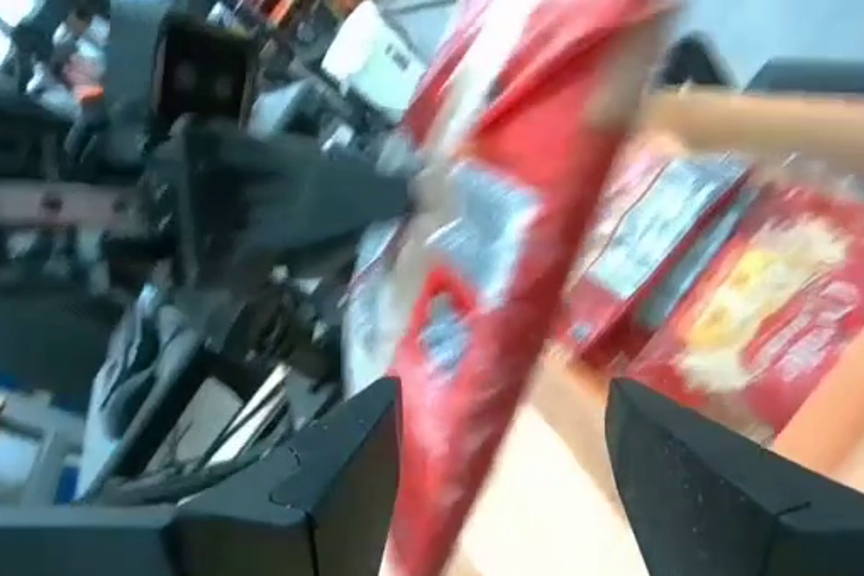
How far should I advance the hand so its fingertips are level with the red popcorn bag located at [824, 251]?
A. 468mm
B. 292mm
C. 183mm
C

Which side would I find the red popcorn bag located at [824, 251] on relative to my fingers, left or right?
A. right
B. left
A

